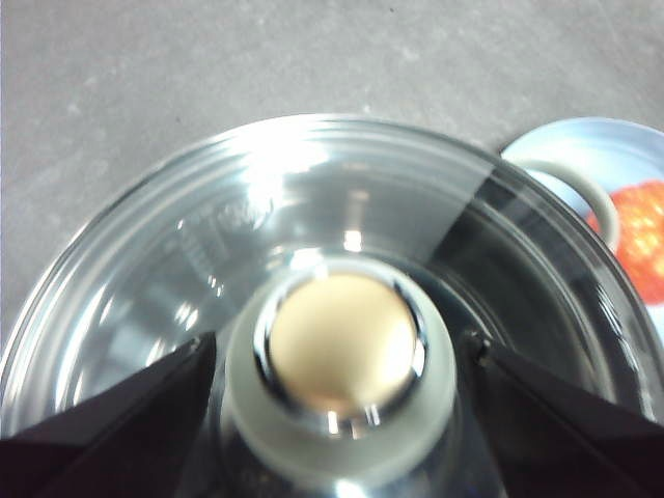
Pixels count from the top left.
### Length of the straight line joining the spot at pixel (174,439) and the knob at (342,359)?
Roughly 4.5cm.

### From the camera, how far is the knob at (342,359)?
Estimated at 12.6cm.

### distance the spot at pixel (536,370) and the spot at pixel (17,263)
My estimate is 36.5cm.

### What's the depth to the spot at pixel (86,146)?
The depth is 38.3cm.

